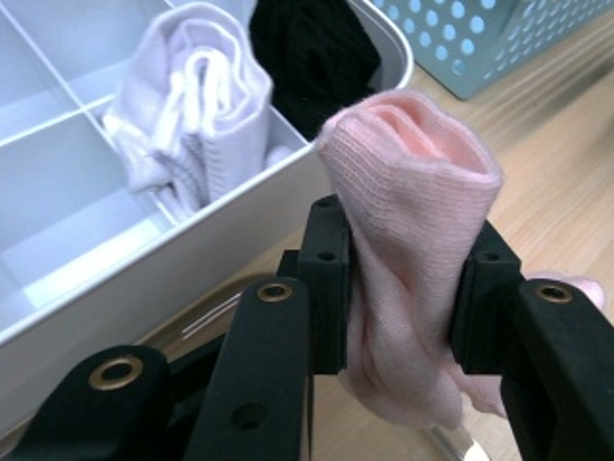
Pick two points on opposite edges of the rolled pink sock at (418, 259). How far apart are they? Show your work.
True span ≈ 7.5 cm
Endpoints: (402, 91), (435, 426)
Span in the image = √((435 − 402)² + (426 − 91)²) = 337 px
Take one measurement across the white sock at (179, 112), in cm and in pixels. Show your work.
True span ≈ 6.3 cm
Endpoints: (115, 147), (261, 70)
Span in the image = √((261 − 115)² + (147 − 70)²) = 165 px
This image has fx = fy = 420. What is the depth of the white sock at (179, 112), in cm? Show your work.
Depth = focal length × true span / span in the image = 420 × 6.3 / 165 = 16.0 cm
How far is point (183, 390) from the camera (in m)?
0.07
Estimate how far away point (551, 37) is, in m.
0.30
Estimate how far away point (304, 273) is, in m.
0.08
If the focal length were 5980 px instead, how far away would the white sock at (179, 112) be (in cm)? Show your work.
Depth = focal length × true span / span in the image = 5980 × 6.3 / 165 = 228.3 cm
